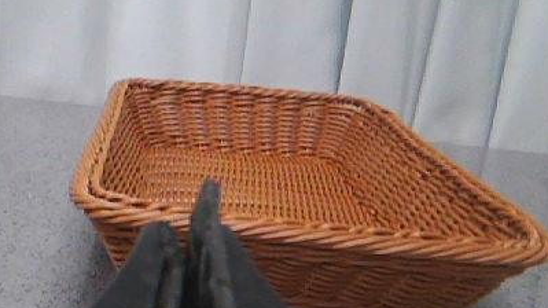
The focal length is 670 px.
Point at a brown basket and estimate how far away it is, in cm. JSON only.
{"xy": [371, 231], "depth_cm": 31.3}
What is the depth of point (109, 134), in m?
0.429
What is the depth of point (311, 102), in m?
0.626
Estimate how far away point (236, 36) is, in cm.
77.6
